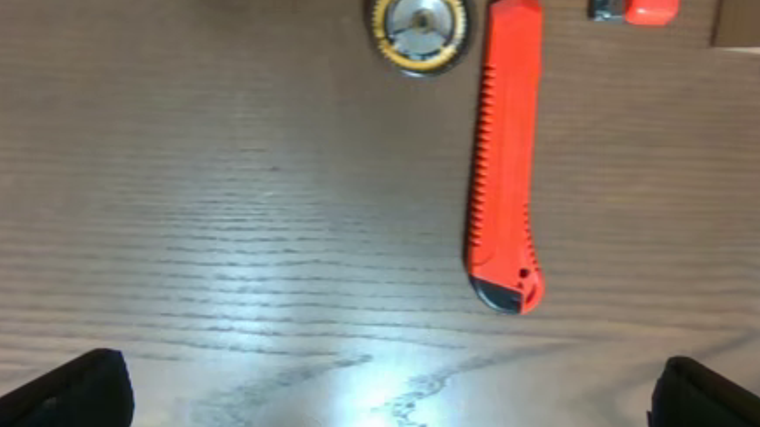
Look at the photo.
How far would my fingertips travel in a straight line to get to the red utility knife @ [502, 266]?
Right now, the red utility knife @ [502, 266] is 182 millimetres from the gripper tips.
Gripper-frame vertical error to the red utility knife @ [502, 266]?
The TCP, moving up or down in the gripper's frame to center on the red utility knife @ [502, 266], needs to go 81 millimetres down.
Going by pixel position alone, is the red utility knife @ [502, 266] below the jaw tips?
No.
